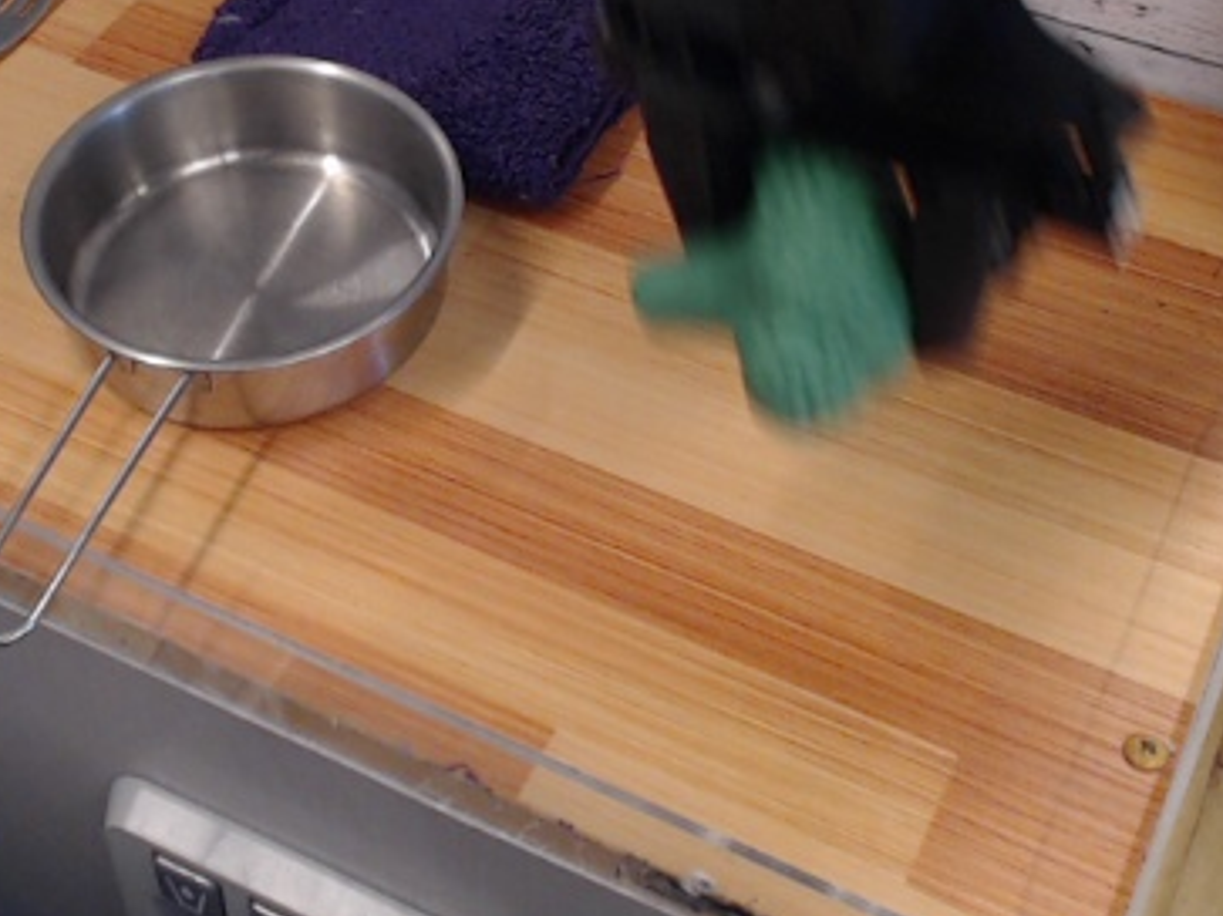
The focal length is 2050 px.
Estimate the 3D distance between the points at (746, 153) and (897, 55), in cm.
6.3
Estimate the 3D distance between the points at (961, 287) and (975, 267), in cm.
0.8
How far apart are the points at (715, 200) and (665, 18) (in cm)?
3.8
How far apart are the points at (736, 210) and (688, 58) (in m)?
0.043
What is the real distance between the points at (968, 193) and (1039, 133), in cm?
1.6
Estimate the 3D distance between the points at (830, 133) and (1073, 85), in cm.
4.7
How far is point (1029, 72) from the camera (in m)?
0.335
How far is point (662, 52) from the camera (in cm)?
37.0
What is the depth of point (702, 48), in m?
0.368
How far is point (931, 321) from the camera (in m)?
0.374
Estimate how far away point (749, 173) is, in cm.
39.8
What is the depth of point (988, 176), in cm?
34.1
